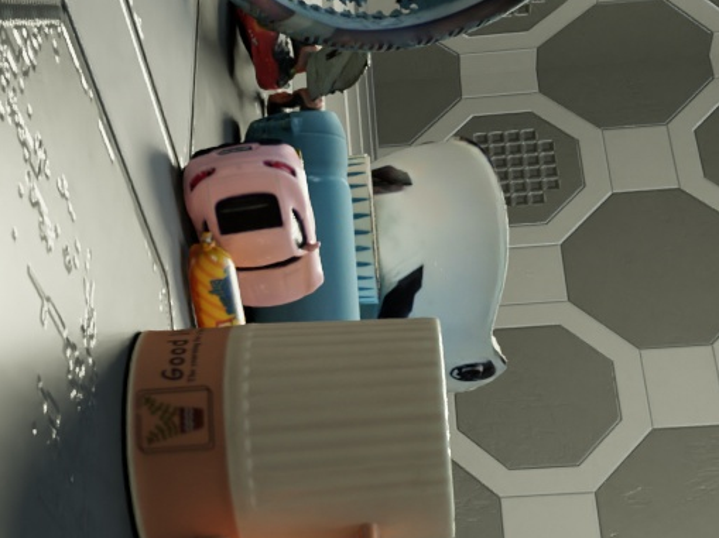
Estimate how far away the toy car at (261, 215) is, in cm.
58.6
